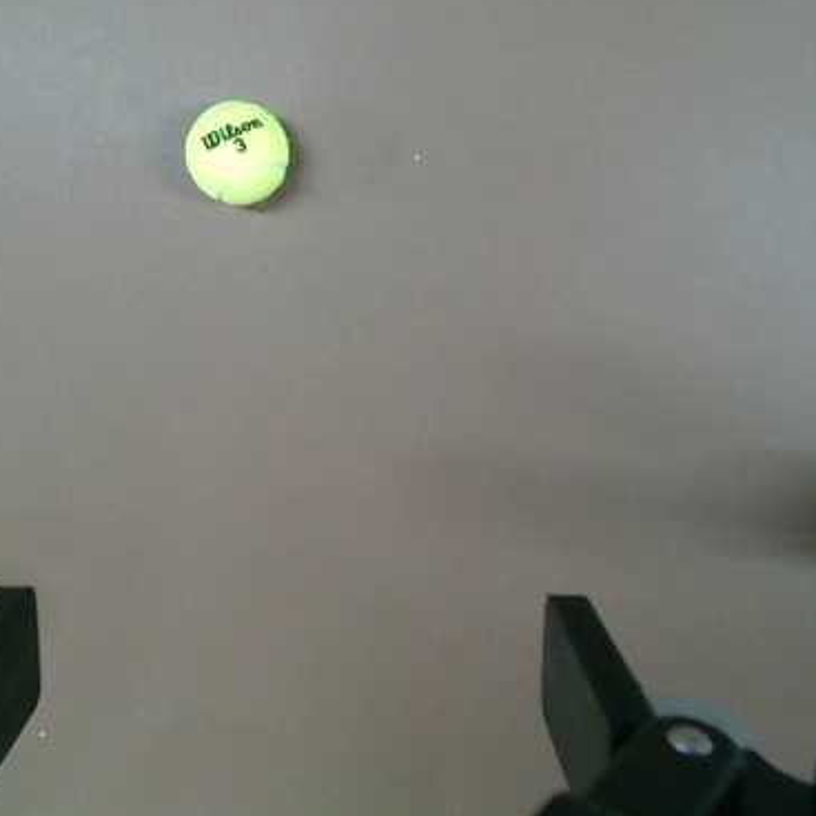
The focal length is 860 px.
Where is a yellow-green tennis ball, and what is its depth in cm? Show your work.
Position in the image: (238, 147)
Edge pixels: (238, 100), (238, 205)
Size in the image = 205 - 100 = 105 px
True size ≈ 6.8 cm
Distance from the camera = focal length × true size / size in the image = 860 × 6.8 / 105 = 55.7 cm
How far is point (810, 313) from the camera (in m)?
0.612
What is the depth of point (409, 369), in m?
0.628
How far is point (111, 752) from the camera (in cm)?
67.4
